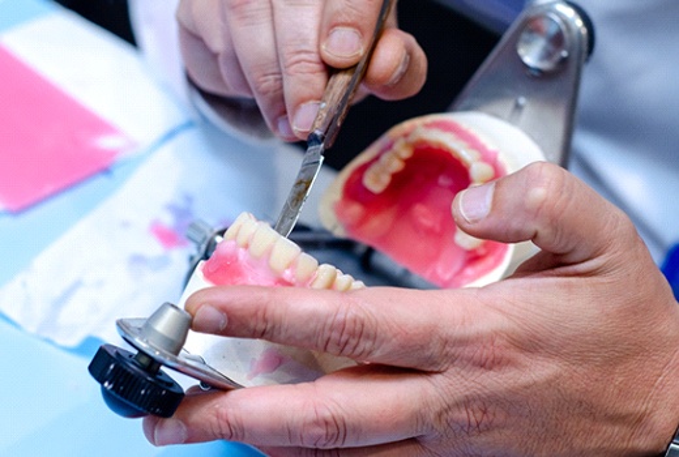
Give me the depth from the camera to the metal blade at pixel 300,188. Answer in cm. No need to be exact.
Approx. 37 cm
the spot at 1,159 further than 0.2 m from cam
Yes
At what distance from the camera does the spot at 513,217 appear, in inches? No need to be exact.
Approx. 13 in
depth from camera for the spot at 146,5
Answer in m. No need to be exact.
Approx. 0.55 m
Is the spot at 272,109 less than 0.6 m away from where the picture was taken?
Yes
